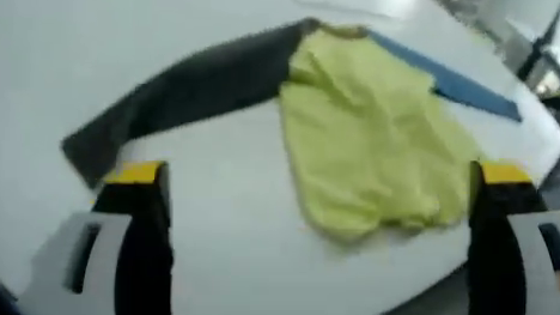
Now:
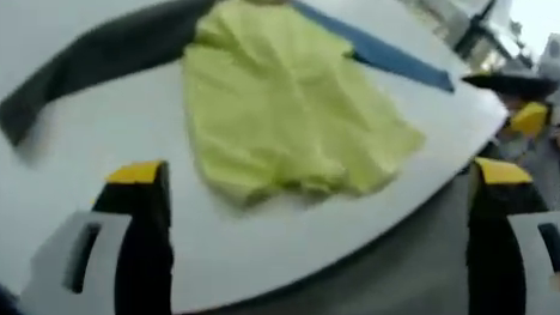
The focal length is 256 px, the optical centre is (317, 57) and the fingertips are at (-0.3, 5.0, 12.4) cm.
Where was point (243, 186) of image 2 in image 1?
[355, 230]
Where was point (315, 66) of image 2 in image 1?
[405, 103]
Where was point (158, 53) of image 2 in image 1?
[252, 91]
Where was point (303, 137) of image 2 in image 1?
[402, 176]
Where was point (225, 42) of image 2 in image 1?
[318, 80]
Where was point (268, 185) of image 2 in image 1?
[375, 225]
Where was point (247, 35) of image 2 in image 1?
[340, 73]
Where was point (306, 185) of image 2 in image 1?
[407, 223]
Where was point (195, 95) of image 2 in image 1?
[297, 136]
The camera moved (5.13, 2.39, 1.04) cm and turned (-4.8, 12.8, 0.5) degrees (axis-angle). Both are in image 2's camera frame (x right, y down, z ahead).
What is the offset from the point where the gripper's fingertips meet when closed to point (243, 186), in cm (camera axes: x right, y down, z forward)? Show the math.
In image 1: (355, 230)
Lens distortion: too large to triangulate
Depth by eye ≈ 19.2 cm
Right of the camera ≈ -6.3 cm
Down from the camera ≈ 11.1 cm
Offset = (right, down, depth) − fingertips = (-6.3, 11.1, 19.2) − (-0.3, 5.0, 12.4) = (-6.0, 6.1, 6.8) cm
If I closed now, would that point be between the fingertips? no
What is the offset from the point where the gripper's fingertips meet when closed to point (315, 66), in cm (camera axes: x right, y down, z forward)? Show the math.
In image 1: (405, 103)
Lens distortion: too large to triangulate
Depth by eye ≈ 36.4 cm
Right of the camera = (x − centre x) × depth ÷ focal length = (315 − 317) × 36.4 ÷ 256 = -0.3 cm
Down from the camera = (y − centre y) × depth ÷ focal length = (66 − 57) × 36.4 ÷ 256 = 1.3 cm
Offset = (right, down, depth) − fingertips = (-0.3, 1.3, 36.4) − (-0.3, 5.0, 12.4) = (0.0, -3.7, 24.0) cm
If I closed now, would that point be between the fingertips? no
